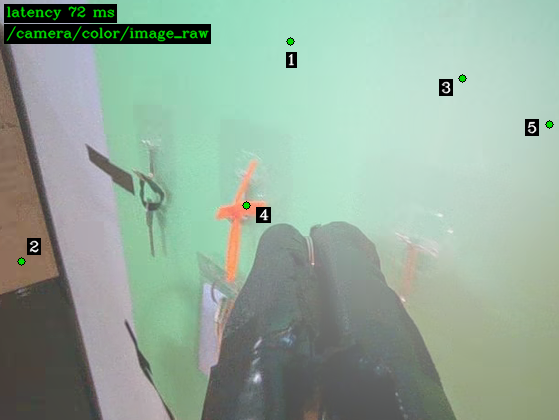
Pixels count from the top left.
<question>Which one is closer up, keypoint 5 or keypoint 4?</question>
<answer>Keypoint 5</answer>
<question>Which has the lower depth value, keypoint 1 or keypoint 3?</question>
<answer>Keypoint 3</answer>
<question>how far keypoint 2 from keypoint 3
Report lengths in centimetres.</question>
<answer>74.6 centimeters</answer>
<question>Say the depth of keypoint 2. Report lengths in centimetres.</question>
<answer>64.2 centimeters</answer>
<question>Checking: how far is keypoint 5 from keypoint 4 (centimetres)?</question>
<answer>12.8 centimeters</answer>
